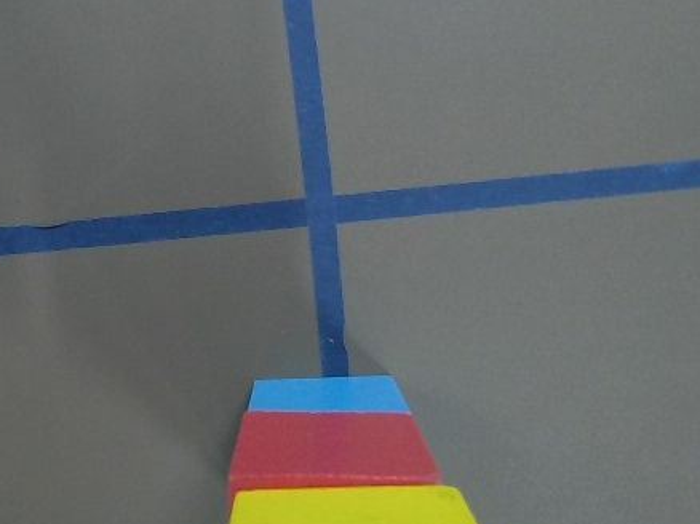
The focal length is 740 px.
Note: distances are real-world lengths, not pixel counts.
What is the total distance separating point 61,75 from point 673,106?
0.22 meters

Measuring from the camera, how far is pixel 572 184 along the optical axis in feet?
0.89

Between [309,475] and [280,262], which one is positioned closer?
[309,475]

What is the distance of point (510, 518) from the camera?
0.922ft

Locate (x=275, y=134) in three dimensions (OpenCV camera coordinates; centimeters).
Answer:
(-2.6, -4.5, 26.1)

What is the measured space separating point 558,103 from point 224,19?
122 millimetres

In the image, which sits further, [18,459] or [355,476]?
[18,459]

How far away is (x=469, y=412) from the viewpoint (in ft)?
0.91

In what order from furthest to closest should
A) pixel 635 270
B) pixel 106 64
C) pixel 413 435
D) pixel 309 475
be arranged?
pixel 635 270
pixel 106 64
pixel 413 435
pixel 309 475

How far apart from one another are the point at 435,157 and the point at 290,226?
0.06 metres

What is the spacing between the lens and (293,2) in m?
0.26

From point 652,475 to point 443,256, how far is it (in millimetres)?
114

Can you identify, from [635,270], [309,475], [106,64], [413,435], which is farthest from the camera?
[635,270]

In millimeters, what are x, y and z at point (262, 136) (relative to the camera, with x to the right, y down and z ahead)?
(-31, -44, 260)

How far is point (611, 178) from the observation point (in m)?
0.27

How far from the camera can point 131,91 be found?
25.5 cm

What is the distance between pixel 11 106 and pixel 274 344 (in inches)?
4.92

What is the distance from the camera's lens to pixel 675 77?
0.27 metres

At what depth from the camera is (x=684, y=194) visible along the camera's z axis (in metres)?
0.27

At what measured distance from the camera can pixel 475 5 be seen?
0.858 feet

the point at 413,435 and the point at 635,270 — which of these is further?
the point at 635,270

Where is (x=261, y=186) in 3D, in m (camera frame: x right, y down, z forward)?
(-0.032, -0.027, 0.262)

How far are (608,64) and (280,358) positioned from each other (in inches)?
6.18
